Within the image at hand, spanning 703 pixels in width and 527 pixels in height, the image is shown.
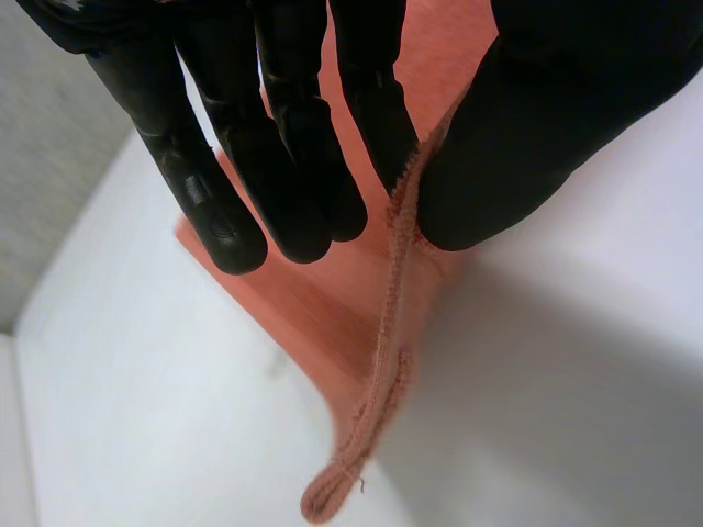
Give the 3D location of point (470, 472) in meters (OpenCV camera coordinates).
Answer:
(0.051, 0.090, 0.187)

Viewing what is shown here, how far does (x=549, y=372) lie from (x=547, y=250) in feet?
0.183

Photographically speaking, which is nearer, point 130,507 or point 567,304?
point 567,304

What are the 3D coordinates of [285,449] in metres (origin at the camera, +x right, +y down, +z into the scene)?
(-0.038, 0.104, 0.245)

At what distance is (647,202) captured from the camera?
18.4 centimetres

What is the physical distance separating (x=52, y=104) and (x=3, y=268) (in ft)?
0.819

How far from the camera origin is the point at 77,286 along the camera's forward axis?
555mm

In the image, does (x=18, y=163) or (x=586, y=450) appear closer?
(x=586, y=450)

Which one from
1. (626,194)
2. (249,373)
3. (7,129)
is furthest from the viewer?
(7,129)

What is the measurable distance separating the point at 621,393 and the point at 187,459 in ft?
0.866

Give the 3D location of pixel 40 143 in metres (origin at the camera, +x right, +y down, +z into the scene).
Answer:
(-0.444, -0.176, 0.607)

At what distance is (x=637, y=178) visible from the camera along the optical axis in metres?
0.190

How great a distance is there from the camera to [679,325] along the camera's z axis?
16.2cm

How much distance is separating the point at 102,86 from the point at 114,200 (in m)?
0.182

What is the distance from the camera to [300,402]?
0.825 ft

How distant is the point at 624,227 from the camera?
18.5cm

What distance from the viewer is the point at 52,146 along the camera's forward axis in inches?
24.23

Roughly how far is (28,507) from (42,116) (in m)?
0.498

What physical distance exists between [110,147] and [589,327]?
2.320ft

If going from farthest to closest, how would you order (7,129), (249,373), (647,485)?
(7,129)
(249,373)
(647,485)

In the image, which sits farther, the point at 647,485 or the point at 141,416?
the point at 141,416

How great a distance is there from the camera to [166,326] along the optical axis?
0.373 m

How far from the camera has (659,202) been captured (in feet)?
0.593
